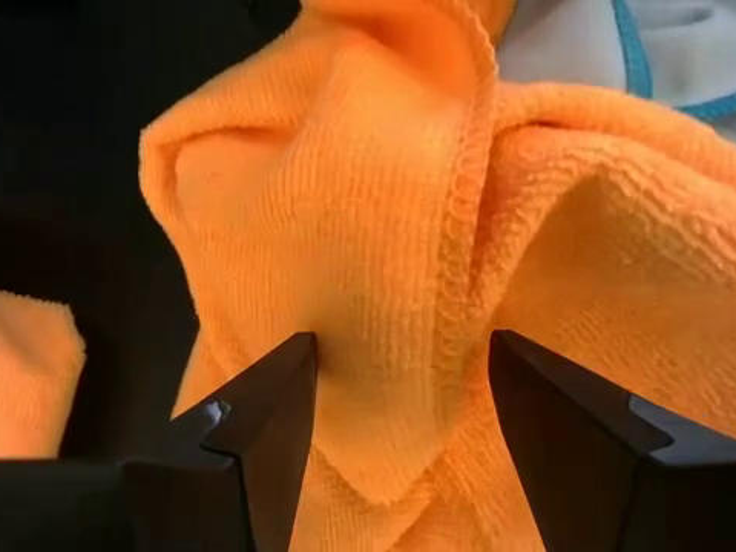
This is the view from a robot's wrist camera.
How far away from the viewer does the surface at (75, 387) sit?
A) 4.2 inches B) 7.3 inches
B)
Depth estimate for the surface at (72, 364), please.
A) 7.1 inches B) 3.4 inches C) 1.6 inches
A)
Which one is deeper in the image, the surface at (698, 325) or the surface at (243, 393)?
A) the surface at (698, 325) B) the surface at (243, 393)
A)
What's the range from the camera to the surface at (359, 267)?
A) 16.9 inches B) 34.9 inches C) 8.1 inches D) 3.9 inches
D)
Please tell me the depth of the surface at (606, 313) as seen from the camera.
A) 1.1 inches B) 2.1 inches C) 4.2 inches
C)
